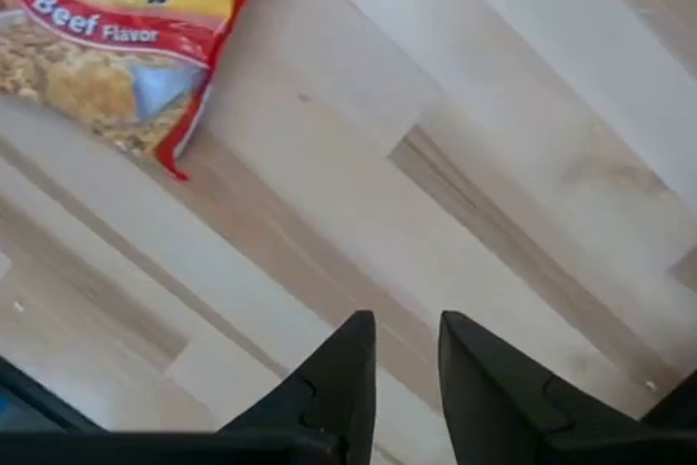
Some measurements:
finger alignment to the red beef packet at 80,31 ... Left by 132 millimeters, up by 68 millimeters
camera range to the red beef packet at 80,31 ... 212 millimeters
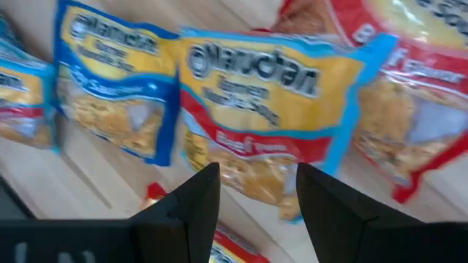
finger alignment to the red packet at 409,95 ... Right by 73 millimeters, up by 33 millimeters
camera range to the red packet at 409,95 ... 112 millimeters
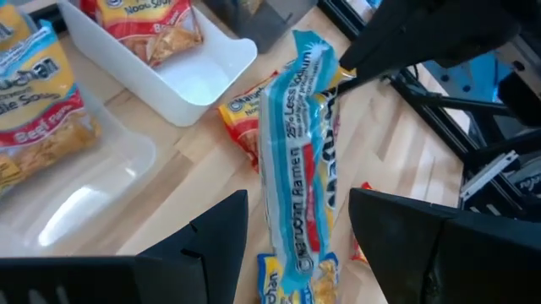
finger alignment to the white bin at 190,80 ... Left by 129 millimeters, up by 22 millimeters
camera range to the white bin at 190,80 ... 388 millimeters
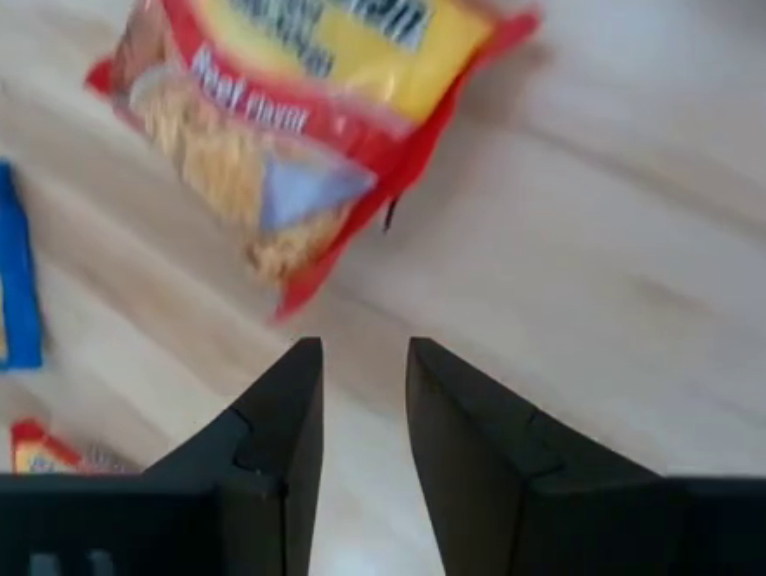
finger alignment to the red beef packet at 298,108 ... Left by 15 millimeters, up by 40 millimeters
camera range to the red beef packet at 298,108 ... 173 millimeters
